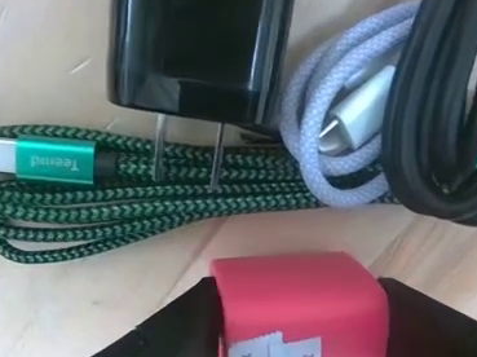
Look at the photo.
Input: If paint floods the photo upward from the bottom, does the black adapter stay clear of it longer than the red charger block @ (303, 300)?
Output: yes
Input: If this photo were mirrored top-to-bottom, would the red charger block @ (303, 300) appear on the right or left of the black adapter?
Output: right
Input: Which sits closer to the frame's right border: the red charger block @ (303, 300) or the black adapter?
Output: the red charger block
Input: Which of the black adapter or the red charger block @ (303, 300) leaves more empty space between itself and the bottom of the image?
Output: the black adapter
